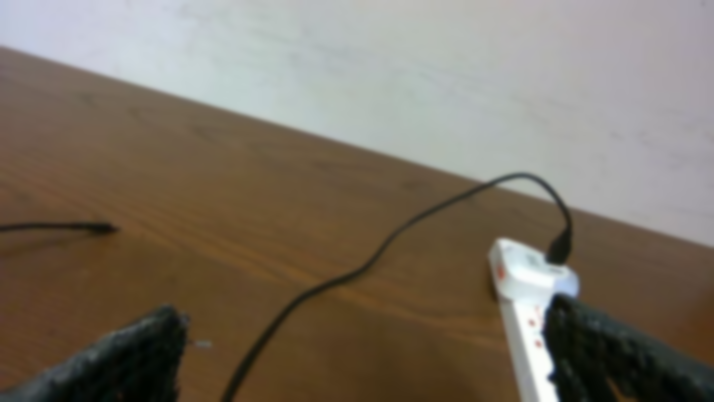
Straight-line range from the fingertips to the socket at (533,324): 0.275 m.
